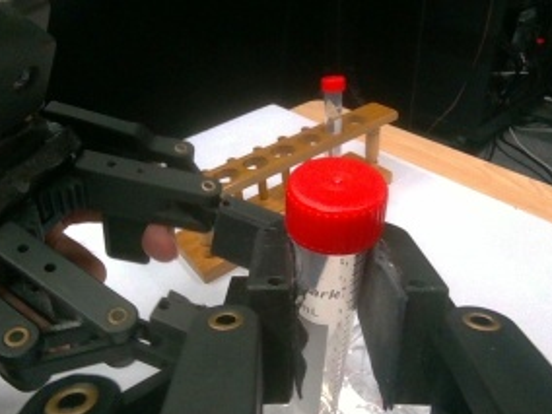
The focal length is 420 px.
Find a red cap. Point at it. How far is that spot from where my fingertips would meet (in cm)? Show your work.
Where the fingertips would meet: pixel (320, 257), depth ≈ 11.2 cm
Red cap: pixel (337, 189), depth ≈ 7.5 cm
Ahead = object depth - fingertip depth = 7.5 - 11.2 = -3.7 cm
Right of the fingertips ≈ 0.0 cm
Down from the fingertips ≈ -1.4 cm
Total distance = √(ahead² + right² + down²) = √((-3.7)² + 0.0² + (-1.4)²) = 4.0 cm
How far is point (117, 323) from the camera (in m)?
0.109
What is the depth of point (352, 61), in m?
1.686
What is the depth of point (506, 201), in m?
0.472
